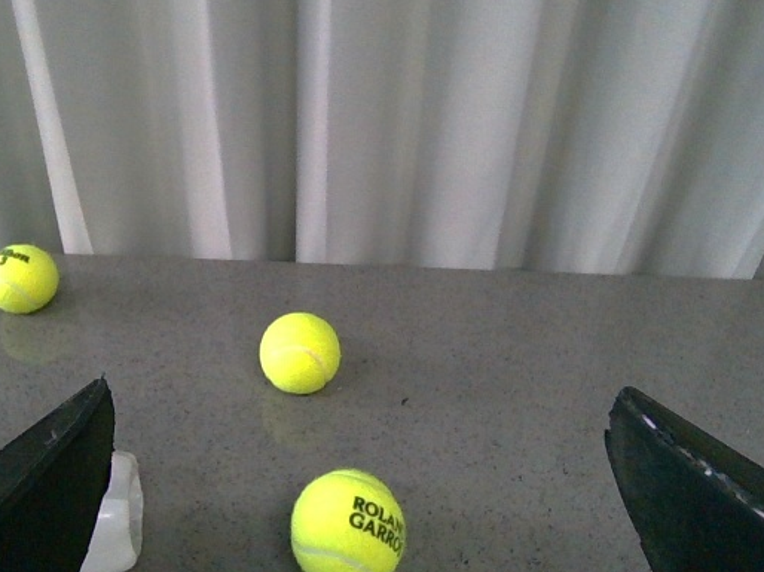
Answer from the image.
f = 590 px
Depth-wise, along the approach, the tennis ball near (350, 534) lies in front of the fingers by 0.133 meters.
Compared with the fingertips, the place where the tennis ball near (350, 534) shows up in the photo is lower.
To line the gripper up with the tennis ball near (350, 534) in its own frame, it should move 0.018 meters to the right and 0.222 meters down.
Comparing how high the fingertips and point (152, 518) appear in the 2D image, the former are higher.
